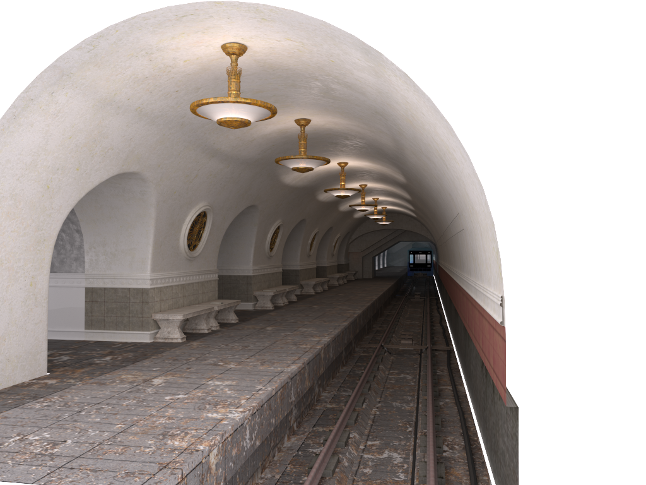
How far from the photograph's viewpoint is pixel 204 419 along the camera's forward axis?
5388 millimetres

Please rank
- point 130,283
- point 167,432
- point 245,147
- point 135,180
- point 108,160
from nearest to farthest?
point 167,432 → point 108,160 → point 135,180 → point 130,283 → point 245,147

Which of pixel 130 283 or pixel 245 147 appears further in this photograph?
pixel 245 147

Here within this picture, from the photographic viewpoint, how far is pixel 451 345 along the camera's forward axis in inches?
632

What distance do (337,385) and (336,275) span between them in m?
17.3

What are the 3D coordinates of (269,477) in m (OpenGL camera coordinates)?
(-0.63, -2.75, -6.55)

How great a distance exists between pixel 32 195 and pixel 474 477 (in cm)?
619

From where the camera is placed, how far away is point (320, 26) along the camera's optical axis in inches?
211

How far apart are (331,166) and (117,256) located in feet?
22.5

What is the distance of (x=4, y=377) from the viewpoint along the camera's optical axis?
6637mm

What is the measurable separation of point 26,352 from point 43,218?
1691mm

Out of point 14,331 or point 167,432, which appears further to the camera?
point 14,331

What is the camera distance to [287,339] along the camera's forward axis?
10.4 metres

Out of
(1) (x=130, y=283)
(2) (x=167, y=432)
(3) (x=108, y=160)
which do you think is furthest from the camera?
(1) (x=130, y=283)

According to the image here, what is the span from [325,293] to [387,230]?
1346cm

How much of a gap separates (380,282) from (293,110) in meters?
22.1

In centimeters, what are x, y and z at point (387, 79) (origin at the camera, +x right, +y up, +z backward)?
(67, 169, -582)

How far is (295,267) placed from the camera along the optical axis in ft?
71.9

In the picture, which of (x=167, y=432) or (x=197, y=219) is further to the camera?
(x=197, y=219)

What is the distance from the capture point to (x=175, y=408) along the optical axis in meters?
5.76

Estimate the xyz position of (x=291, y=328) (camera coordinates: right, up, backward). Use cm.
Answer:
(-68, -183, -1200)

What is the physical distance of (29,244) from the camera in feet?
22.9

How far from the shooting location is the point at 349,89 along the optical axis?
7.43 m
